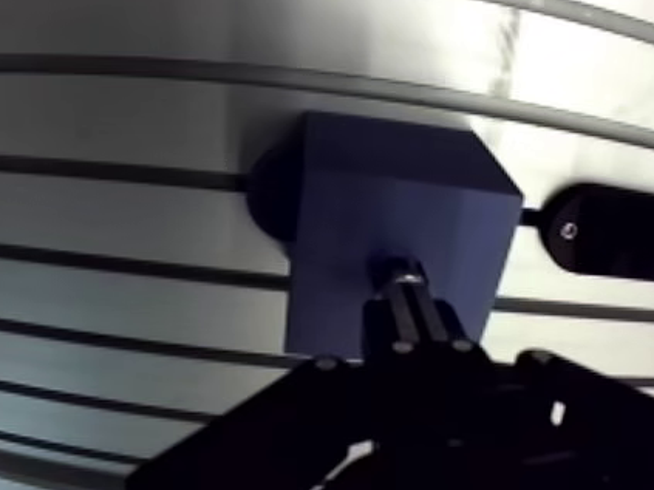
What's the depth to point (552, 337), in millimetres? 309 mm
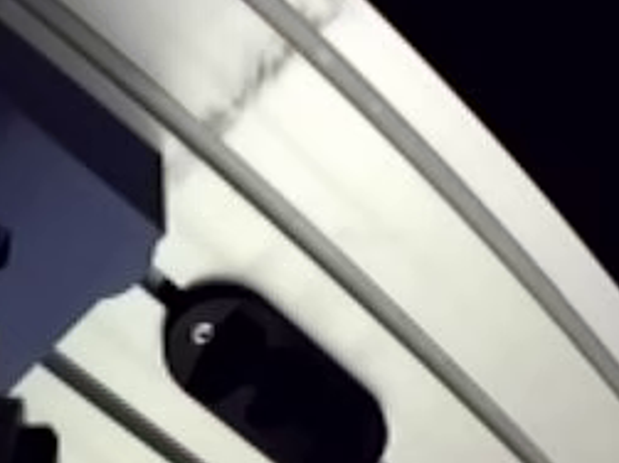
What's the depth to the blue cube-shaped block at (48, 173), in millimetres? 245 mm
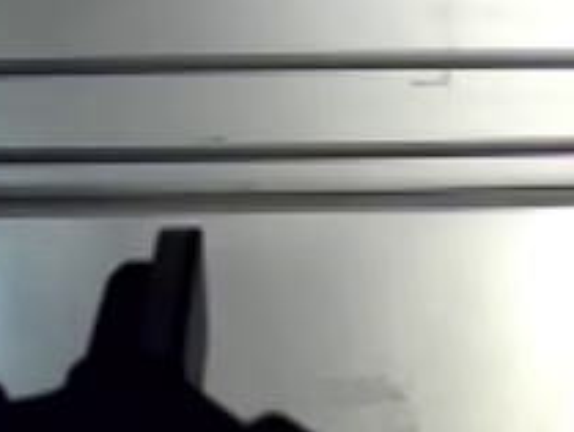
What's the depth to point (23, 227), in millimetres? 563 mm
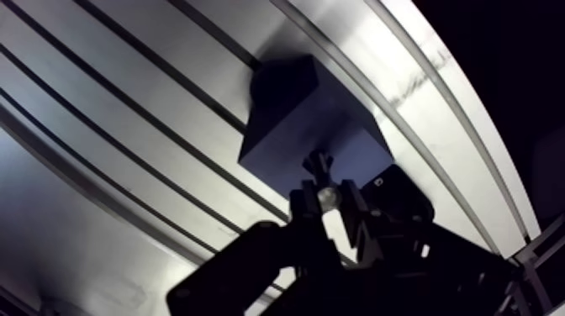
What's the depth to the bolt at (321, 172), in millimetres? 186 mm
